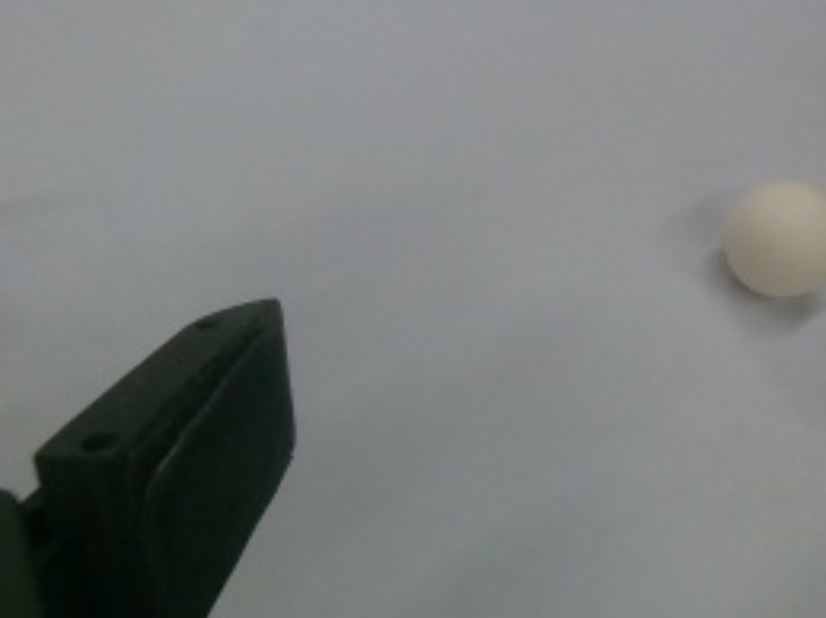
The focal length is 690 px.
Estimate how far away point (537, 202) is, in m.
0.251
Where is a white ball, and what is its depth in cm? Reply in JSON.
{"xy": [786, 221], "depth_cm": 21.6}
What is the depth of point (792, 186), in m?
0.222
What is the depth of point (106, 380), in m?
0.184
